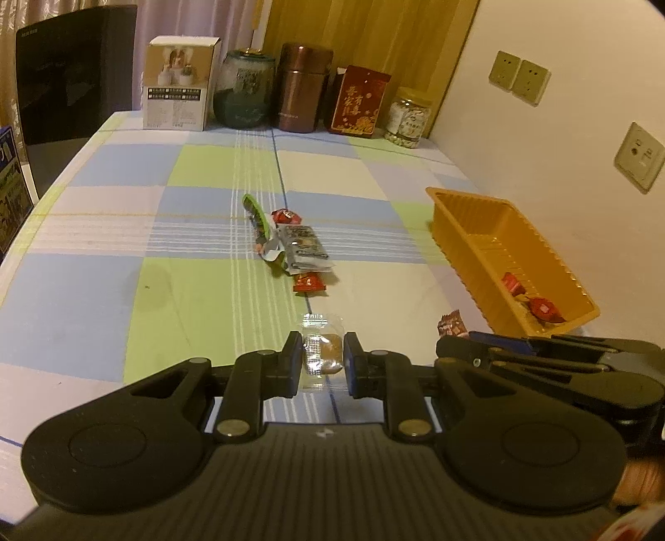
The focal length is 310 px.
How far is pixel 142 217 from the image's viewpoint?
1.122 ft

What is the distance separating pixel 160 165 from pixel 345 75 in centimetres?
41.0

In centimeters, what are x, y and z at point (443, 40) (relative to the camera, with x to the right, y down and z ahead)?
(31.1, -57.7, 60.7)

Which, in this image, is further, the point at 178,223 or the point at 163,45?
the point at 163,45

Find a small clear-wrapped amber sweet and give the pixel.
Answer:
[323, 352]

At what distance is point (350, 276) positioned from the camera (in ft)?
1.159

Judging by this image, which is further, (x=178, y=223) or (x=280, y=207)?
(x=280, y=207)

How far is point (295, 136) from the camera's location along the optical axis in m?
0.618

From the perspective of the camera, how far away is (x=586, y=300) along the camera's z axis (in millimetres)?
335

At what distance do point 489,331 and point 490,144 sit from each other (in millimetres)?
488

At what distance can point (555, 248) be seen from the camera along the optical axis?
0.462m

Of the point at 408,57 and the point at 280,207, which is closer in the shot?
the point at 280,207

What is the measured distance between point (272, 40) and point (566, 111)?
0.626 metres

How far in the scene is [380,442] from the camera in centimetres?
5.6

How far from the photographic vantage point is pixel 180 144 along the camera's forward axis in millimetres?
496

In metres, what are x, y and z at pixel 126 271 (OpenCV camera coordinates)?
(-0.207, 0.009, 0.280)

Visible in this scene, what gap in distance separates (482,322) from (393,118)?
1.786 feet

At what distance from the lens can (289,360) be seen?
107 millimetres
